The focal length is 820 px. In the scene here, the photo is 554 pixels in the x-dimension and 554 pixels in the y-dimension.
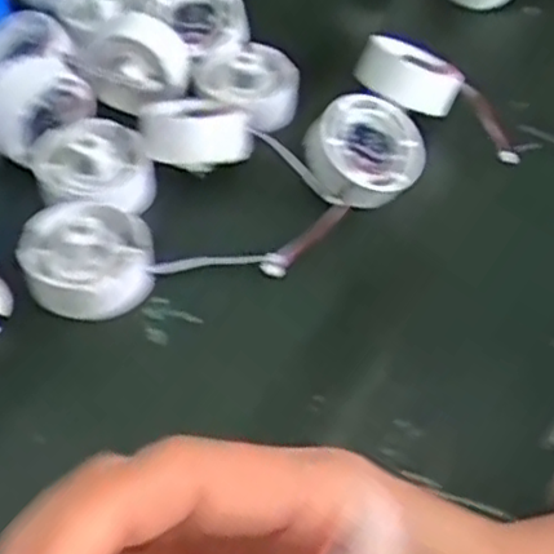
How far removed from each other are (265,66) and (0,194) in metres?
0.163

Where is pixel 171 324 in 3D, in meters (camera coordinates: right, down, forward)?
(-0.050, 0.022, 0.387)

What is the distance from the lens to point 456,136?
46.9 centimetres

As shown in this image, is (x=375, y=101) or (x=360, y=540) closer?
(x=360, y=540)

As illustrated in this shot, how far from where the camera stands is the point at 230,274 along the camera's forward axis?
0.400m

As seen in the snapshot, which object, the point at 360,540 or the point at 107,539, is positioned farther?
the point at 360,540

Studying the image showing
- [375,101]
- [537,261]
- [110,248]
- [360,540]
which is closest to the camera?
[360,540]

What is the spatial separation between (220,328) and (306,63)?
35.6 cm

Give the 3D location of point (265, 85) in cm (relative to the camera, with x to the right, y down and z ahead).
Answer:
(-0.7, -11.0, 46.8)

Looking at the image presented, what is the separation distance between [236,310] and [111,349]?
0.201 ft

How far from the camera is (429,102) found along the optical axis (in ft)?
1.541

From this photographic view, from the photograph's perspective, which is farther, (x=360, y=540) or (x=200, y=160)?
(x=200, y=160)

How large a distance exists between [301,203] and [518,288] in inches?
6.19

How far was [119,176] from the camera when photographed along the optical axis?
42.3 cm

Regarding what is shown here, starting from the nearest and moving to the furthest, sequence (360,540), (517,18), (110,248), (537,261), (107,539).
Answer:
(107,539) < (360,540) < (110,248) < (537,261) < (517,18)

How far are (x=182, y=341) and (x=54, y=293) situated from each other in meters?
0.062

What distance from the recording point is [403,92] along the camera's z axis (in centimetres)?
46.9

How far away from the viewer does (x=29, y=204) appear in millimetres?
427

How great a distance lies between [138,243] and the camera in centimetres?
39.5

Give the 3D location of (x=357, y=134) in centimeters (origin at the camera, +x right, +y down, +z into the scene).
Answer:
(4.1, -7.4, 42.2)

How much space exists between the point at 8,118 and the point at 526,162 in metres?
0.273

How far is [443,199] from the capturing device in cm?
50.7

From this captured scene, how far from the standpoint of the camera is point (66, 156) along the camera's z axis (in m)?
0.418
